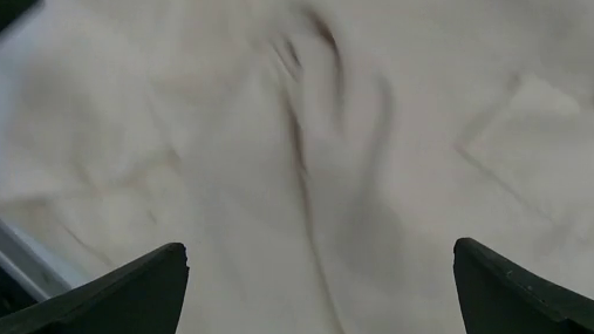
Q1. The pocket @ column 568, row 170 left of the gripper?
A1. no

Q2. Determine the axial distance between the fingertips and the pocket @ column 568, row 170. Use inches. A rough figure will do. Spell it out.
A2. four inches

